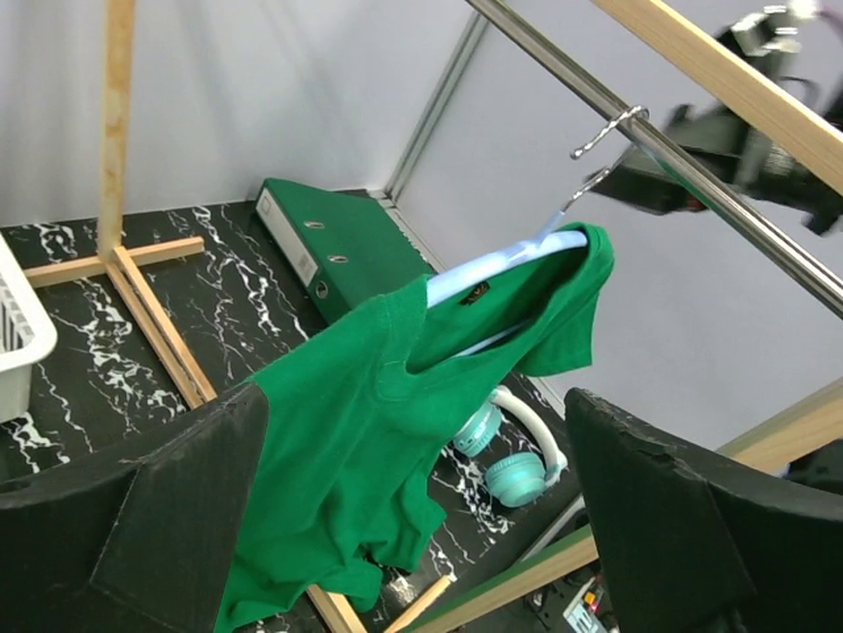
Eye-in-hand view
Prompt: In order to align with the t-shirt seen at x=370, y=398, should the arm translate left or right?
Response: left

